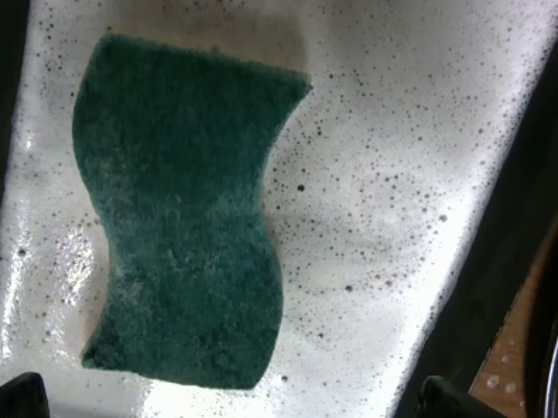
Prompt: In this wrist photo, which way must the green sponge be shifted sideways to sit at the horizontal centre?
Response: Right.

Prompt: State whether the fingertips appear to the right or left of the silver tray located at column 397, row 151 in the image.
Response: Left.

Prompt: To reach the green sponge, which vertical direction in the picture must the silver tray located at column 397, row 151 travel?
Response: Down.

